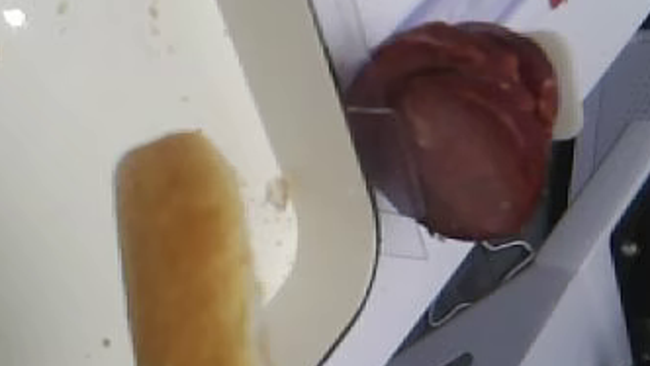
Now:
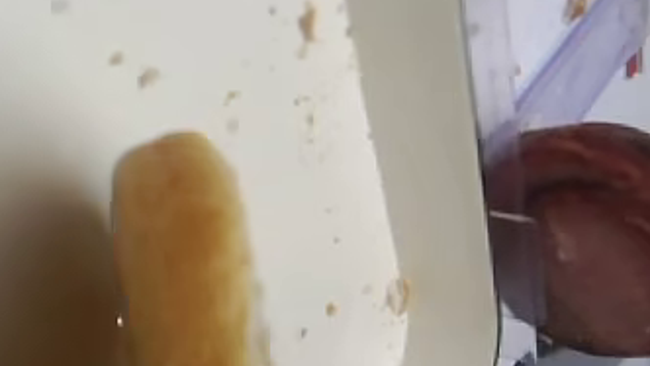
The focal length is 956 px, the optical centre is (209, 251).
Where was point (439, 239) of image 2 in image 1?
[305, 132]
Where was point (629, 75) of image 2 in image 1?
[553, 4]
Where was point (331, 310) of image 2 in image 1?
hidden
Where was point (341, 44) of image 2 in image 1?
out of view
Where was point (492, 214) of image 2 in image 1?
[359, 109]
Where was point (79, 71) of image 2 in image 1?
out of view
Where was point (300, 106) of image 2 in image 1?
out of view
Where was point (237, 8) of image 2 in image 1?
out of view
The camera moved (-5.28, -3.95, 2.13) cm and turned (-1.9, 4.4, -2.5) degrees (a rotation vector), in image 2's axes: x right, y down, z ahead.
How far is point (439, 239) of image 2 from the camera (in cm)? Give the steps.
Match in image 1: (305, 132)
Lens distortion: small
With the camera's turn undone = (305, 132) rotated by (1.9, -4.4, 2.5) degrees = (237, 103)
Parallax in x = 237 - 439 = -202 px
Pixels from centre = 237 - 209 = 28 px
Depth = (focal length * move right - pixels from centre * move ahead) / parallax = (956 * (-5.28) - 28 * 2.13) / (-202) = (-5047.68 - 59.64) / (-202) = -5107.32 / (-202) = 25.3 cm
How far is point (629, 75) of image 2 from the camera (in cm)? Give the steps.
Match in image 1: (553, 4)
Lens distortion: small
With the camera's turn undone = (553, 4) rotated by (1.9, -4.4, 2.5) degrees = (486, -10)
Parallax in x = 486 - 629 = -143 px
Pixels from centre = 486 - 209 = 277 px
Depth = (focal length * move right - pixels from centre * move ahead) / parallax = (956 * (-5.28) - 277 * 2.13) / (-143) = (-5047.68 - 590.01) / (-143) = -5637.69 / (-143) = 39.4 cm
